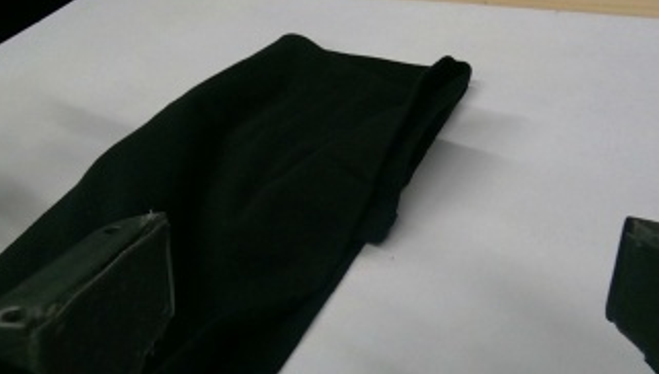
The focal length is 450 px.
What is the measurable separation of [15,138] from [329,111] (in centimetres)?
28.5

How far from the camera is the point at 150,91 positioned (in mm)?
386

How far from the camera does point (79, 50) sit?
49.2 cm

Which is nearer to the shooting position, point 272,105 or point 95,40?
point 272,105

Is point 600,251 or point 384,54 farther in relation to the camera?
point 384,54

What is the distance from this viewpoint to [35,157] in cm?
35.8

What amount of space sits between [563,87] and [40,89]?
0.465 metres

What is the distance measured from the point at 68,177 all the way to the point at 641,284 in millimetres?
350

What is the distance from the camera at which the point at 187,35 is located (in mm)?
446

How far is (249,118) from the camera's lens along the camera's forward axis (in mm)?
316

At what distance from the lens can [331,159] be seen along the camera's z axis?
21.8 cm

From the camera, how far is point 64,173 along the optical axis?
331mm

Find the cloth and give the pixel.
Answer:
(290, 163)

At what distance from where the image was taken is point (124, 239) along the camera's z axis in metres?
0.076

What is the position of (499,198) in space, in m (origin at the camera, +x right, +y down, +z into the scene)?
(0.086, 0.006, 0.221)

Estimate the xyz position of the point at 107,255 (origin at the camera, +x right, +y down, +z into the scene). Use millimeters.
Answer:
(-35, 11, 71)

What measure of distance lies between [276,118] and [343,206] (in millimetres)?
121

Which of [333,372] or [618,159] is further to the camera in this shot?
[618,159]
